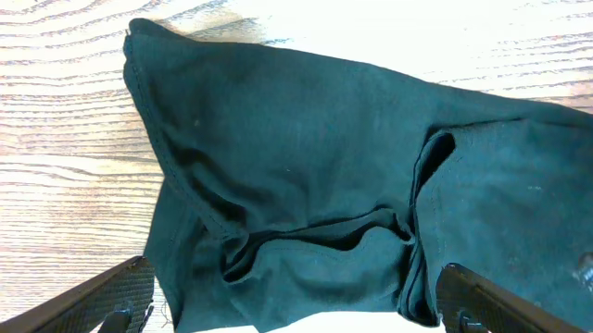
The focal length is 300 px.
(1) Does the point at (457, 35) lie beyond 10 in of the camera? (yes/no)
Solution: no
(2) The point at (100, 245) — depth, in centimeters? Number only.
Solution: 22.7
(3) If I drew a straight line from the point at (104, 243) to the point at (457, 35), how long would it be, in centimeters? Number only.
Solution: 29.1
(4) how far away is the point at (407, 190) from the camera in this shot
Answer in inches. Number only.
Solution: 8.4
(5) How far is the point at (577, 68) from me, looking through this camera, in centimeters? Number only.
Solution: 20.6
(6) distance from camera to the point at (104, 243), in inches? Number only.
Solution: 8.9
